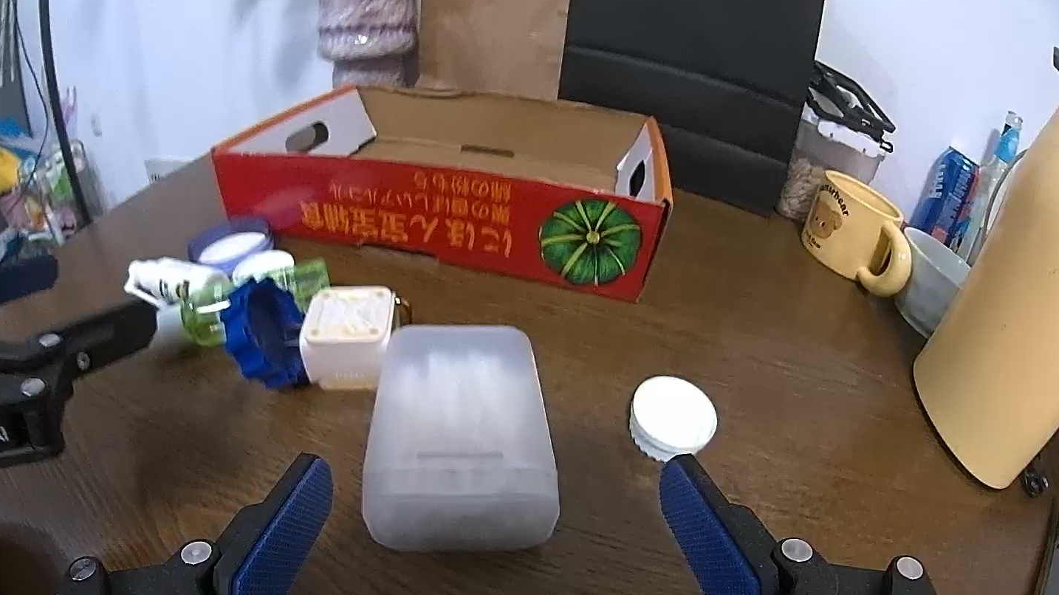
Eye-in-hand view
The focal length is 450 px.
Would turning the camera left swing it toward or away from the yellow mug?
away from
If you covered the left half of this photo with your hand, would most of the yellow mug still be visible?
yes
